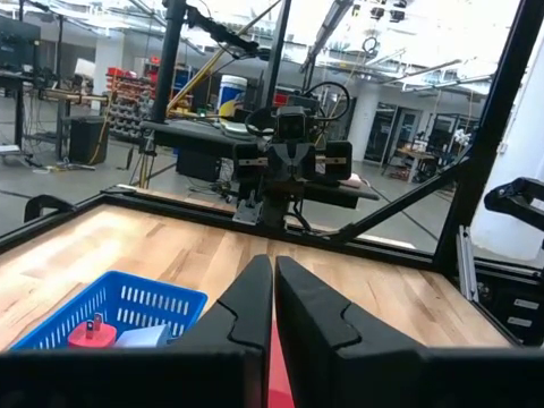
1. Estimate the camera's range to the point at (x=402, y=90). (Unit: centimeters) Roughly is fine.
473 cm
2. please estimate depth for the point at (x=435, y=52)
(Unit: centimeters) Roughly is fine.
455 cm
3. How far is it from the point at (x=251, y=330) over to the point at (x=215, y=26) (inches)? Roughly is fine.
60 in
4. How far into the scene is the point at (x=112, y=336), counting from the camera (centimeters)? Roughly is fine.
30 cm
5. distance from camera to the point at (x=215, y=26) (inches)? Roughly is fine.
55 in
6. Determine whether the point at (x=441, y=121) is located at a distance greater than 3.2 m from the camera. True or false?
true
